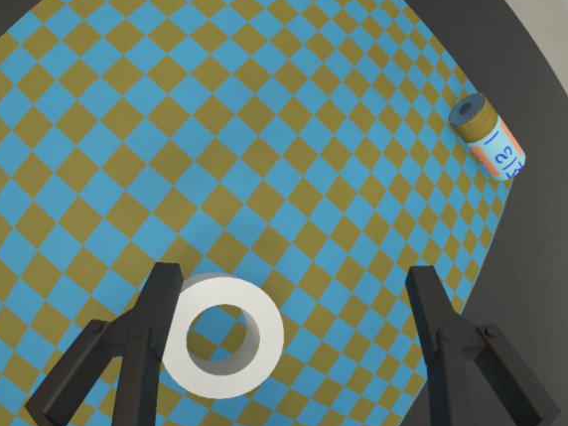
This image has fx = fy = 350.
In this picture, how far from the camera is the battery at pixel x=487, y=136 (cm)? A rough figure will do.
21 centimetres

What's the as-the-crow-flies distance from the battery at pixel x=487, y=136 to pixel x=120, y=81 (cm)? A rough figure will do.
22 centimetres

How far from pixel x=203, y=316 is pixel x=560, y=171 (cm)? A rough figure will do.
40 centimetres

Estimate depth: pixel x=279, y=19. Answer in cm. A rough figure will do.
18 centimetres

